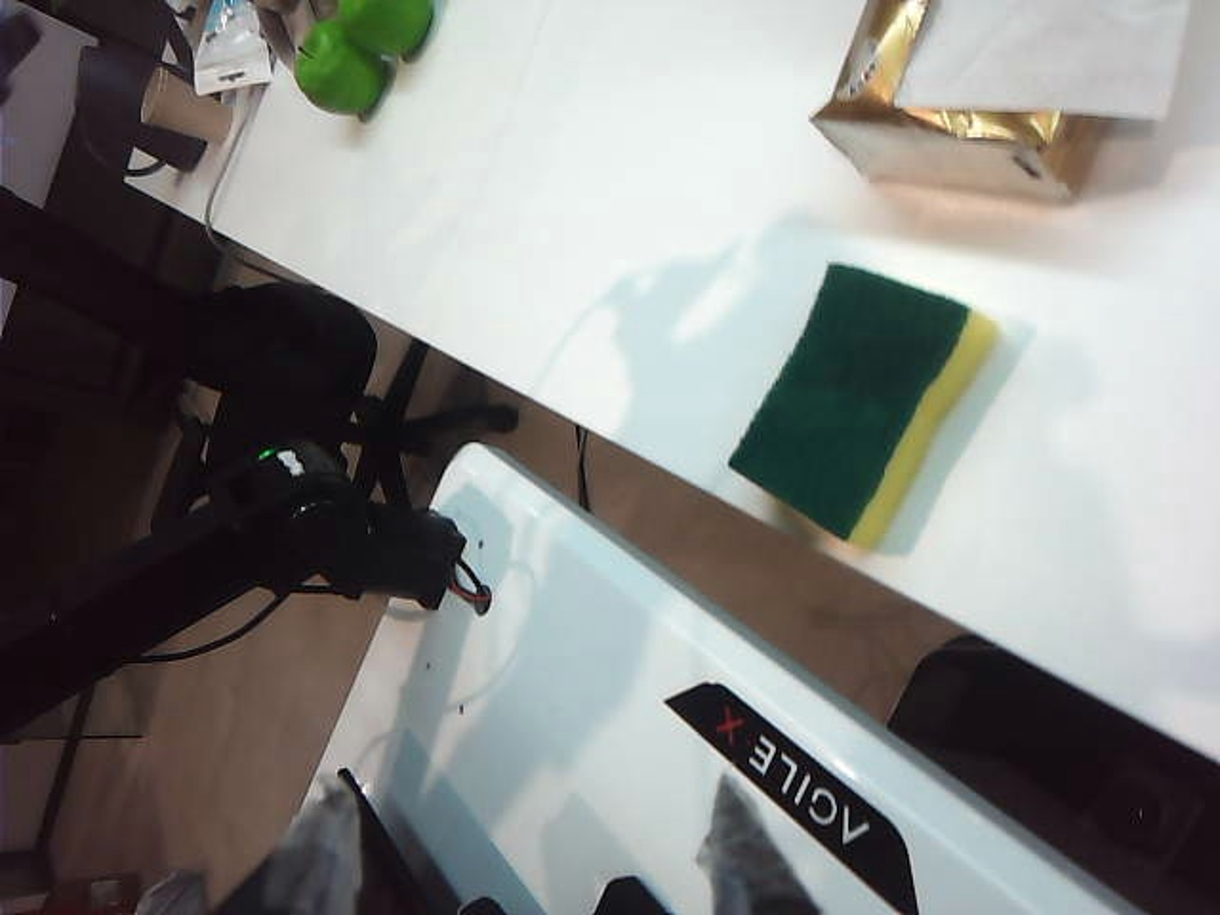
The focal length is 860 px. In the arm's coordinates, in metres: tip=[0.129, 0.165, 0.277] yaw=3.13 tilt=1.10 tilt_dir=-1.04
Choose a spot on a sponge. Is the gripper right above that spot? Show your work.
Sponge: at (887, 353)
Where the gripper would land: (1206, 771)
Offset right in the picture ~ -0.078 m
Offset up in the picture ~ 0.155 m
Picture right, in the arm's axes = (cos(yaw), sin(yaw)) = (cos(3.13), sin(3.13)) = (-1.000, 0.012)
Picture up, in the arm's axes = (-sin(yaw), cos(yaw)) = (-0.012, -1.000)
Move = offset right * picture right + offset up * picture up = -0.078 * (-1.000, 0.012) + 0.155 * (-0.012, -1.000) = (0.076, -0.156) m
Goal = tip + move = (0.129, 0.165) + (0.076, -0.156) = (0.205, 0.009) m
Distance to move = sqrt(0.076**2 + (-0.156)**2) = 0.174 m
Lined up (within 0.02 m)? 0.174 >= 0.02, so no
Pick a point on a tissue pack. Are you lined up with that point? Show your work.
Tissue pack: at (1026, 153)
Where the gripper would land: (1206, 771)
Offset right in the picture ~ -0.010 m
Offset up in the picture ~ 0.205 m
Picture right, in the arm's axes = (cos(yaw), sin(yaw)) = (cos(3.13), sin(3.13)) = (-1.000, 0.012)
Picture up, in the arm's axes = (-sin(yaw), cos(yaw)) = (-0.012, -1.000)
Move = offset right * picture right + offset up * picture up = -0.010 * (-1.000, 0.012) + 0.205 * (-0.012, -1.000) = (0.008, -0.205) m
Goal = tip + move = (0.129, 0.165) + (0.008, -0.205) = (0.137, -0.040) m
Distance to move = sqrt(0.008**2 + (-0.205)**2) = 0.205 m
Lined up (within 0.02 m)? 0.205 >= 0.02, so no
